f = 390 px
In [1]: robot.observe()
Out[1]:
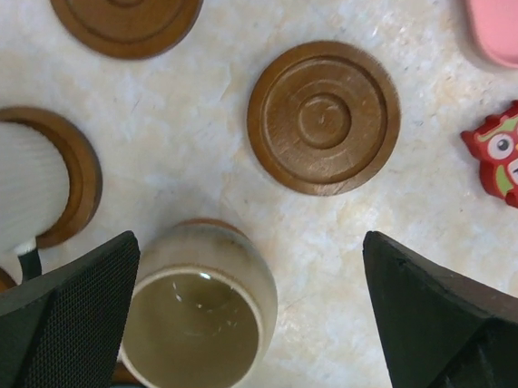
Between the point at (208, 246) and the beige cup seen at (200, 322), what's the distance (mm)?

Roughly 102 mm in a straight line.

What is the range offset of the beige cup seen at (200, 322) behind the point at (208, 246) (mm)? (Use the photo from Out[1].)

72 mm, approximately.

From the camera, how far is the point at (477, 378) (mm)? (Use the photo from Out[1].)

The depth is 76 mm.

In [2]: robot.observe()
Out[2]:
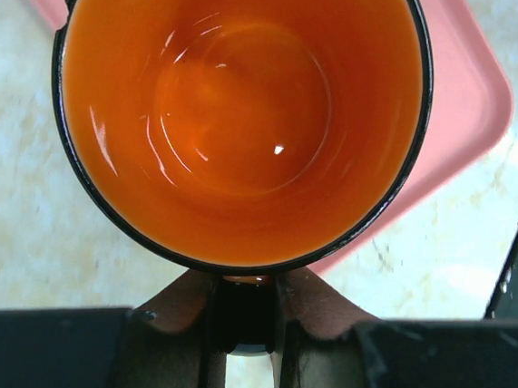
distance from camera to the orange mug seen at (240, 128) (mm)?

143 mm from the camera.

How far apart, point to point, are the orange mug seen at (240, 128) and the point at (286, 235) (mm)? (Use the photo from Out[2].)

About 52 mm, straight-line.

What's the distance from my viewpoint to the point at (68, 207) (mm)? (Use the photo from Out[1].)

Approximately 290 mm.

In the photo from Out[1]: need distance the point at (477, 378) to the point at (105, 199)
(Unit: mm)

280 mm

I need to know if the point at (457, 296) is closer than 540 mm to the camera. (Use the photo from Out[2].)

Yep

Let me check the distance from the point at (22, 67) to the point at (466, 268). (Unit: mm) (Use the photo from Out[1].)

373 mm or so.

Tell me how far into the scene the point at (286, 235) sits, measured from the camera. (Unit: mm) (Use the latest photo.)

Roughly 107 mm.

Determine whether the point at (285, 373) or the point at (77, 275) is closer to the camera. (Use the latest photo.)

The point at (285, 373) is nearer the lens.

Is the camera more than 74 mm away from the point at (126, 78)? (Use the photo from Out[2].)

Yep

